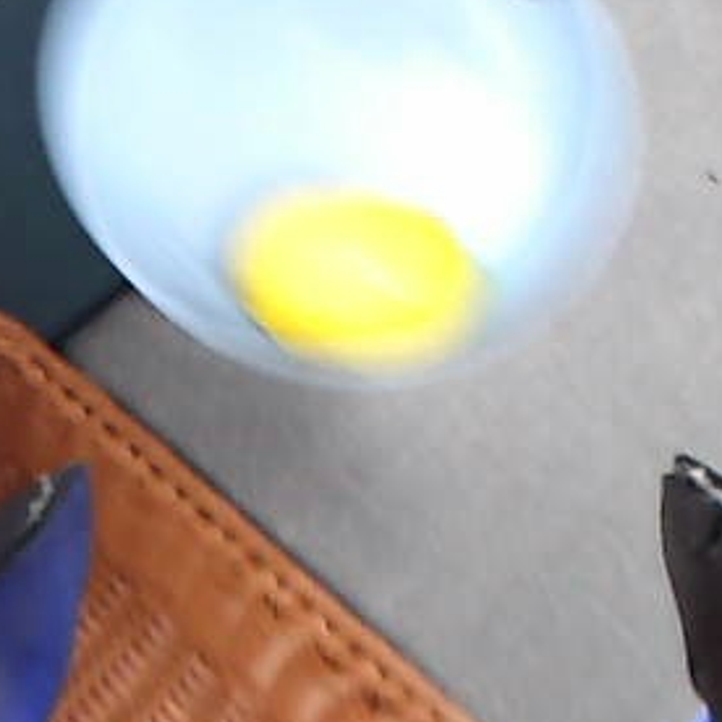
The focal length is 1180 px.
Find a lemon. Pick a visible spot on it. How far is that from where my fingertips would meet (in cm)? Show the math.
Where the fingertips would meet: at (379, 500), depth ≈ 13.3 cm
Lemon: at (351, 278), depth ≈ 32.5 cm
Forward = object depth - fingertip depth = 32.5 - 13.3 = 19.2 cm
Right of the fingertips ≈ -0.8 cm
Down from the fingertips ≈ -2.2 cm
Straight-line distance = sqrt(forward^2 + right^2 + down^2) = sqrt(19.2^2 + (-0.8)^2 + (-2.2)^2) = 19.3 cm
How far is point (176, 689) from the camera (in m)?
0.424
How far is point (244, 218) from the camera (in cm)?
34.5
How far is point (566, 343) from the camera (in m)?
0.497
